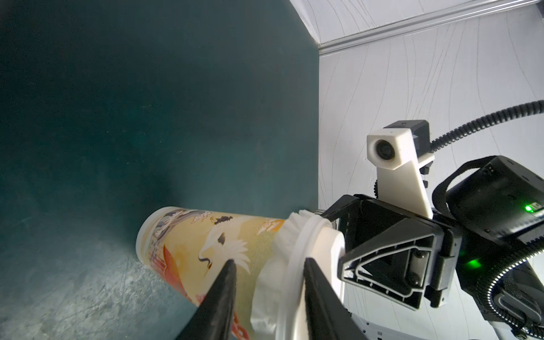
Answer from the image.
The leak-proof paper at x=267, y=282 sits 0.5cm from the gripper's fingertips.
